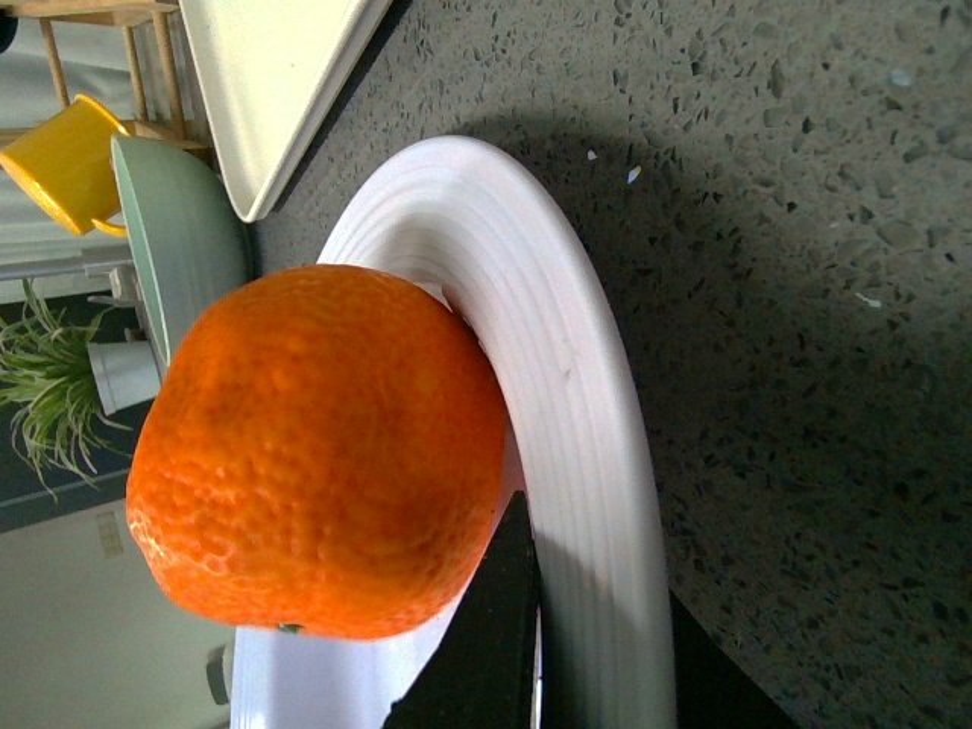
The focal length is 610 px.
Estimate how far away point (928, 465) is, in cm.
7.6
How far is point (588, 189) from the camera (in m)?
0.118
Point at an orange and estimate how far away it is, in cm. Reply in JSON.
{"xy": [319, 462], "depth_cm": 8.8}
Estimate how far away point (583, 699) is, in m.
0.072
